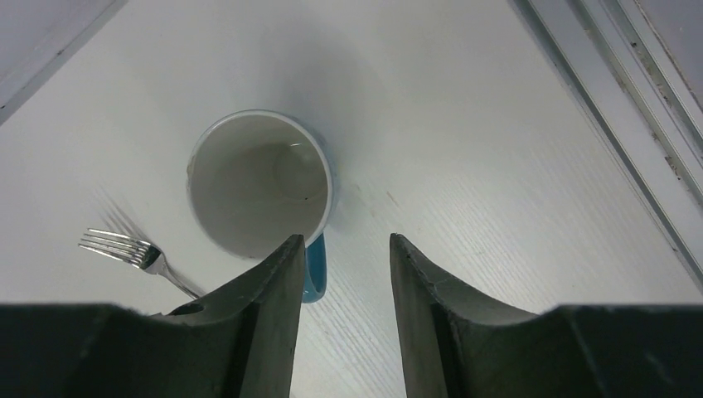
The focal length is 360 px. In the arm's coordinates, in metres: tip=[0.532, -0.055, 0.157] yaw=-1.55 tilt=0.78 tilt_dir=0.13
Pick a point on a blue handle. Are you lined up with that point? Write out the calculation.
Blue handle: pixel (316, 257)
Where the gripper would land if lowered straight down: (367, 200)
Offset right in the picture ~ -0.027 m
Offset up in the picture ~ -0.025 m
Picture right, in the arm's axes = (cos(yaw), sin(yaw)) = (cos(-1.55), sin(-1.55)) = (0.021, -1.000)
Picture up, in the arm's axes = (-sin(yaw), cos(yaw)) = (1.000, 0.021)
Move = offset right * picture right + offset up * picture up = -0.027 * (0.021, -1.000) + (-0.025) * (1.000, 0.021) = (-0.026, 0.026) m
Target = tip + move = (0.532, -0.055) + (-0.026, 0.026) = (0.506, -0.029) m
Distance to move = sqrt((-0.026)**2 + 0.026**2) = 0.037 m
Lined up (within 0.02 m)? 0.037 >= 0.02, so no
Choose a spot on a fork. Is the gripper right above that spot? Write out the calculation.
Fork: pixel (133, 250)
Where the gripper would land if lowered straight down: (367, 200)
Offset right in the picture ~ -0.210 m
Offset up in the picture ~ -0.049 m
Picture right, in the arm's axes = (cos(yaw), sin(yaw)) = (cos(-1.55), sin(-1.55)) = (0.021, -1.000)
Picture up, in the arm's axes = (-sin(yaw), cos(yaw)) = (1.000, 0.021)
Move = offset right * picture right + offset up * picture up = -0.210 * (0.021, -1.000) + (-0.049) * (1.000, 0.021) = (-0.053, 0.209) m
Target = tip + move = (0.532, -0.055) + (-0.053, 0.209) = (0.479, 0.154) m
Distance to move = sqrt((-0.053)**2 + 0.209**2) = 0.216 m
Lined up (within 0.02 m)? 0.216 >= 0.02, so no
